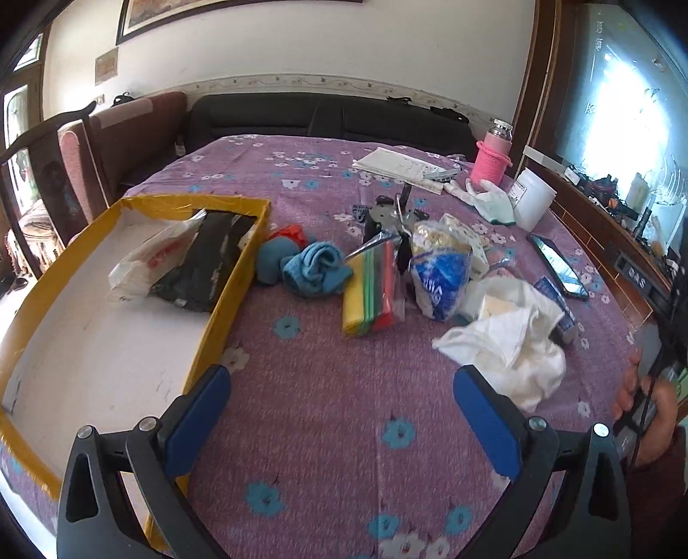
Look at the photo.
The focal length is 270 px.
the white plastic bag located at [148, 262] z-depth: 0.177m.
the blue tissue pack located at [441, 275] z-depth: 0.201m.
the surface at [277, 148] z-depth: 0.552m.
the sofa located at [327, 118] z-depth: 1.267m.
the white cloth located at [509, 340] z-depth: 0.169m.
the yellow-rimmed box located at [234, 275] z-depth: 0.181m.
